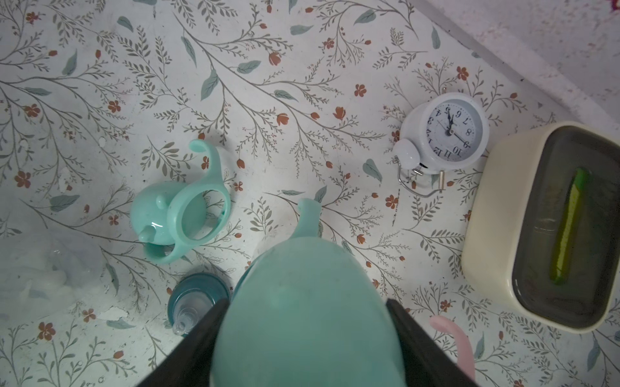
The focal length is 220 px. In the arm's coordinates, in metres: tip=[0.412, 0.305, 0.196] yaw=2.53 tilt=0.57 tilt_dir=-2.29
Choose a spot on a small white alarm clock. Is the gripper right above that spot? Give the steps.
Small white alarm clock: pixel (444, 129)
Going straight down, the gripper lands at: (298, 249)
Error right in the picture ≈ 0.168 m
Error up in the picture ≈ 0.135 m
Picture right, in the arm's axes = (cos(yaw), sin(yaw)) = (cos(2.53), sin(2.53)) = (-0.819, 0.574)
Picture up, in the arm's axes = (-sin(yaw), cos(yaw)) = (-0.574, -0.819)
Move = error right · picture right + error up · picture up = 0.168 · (-0.819, 0.574) + 0.135 · (-0.574, -0.819) = (-0.215, -0.014) m
Goal = tip + move = (0.412, 0.305) + (-0.215, -0.014) = (0.197, 0.291) m
Distance to move = √((-0.215)² + (-0.014)²) = 0.215 m
Lined up (within 0.02 m)? 0.215 ≥ 0.02, so no
